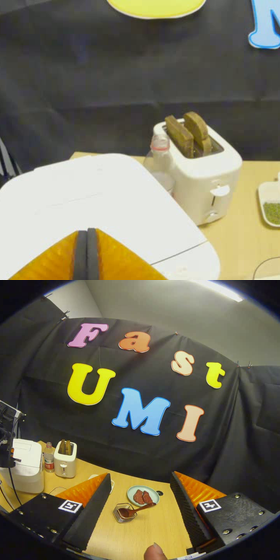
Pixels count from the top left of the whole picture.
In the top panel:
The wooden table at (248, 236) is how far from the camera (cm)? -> ~42.2 cm
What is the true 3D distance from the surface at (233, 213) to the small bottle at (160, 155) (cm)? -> ~26.4 cm
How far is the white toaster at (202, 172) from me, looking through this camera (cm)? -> ~39.9 cm
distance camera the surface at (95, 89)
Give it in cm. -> ~72.2 cm
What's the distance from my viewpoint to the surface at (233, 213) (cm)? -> ~49.5 cm
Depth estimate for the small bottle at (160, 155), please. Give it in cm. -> ~43.5 cm
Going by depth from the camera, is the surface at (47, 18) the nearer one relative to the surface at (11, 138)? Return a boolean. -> true
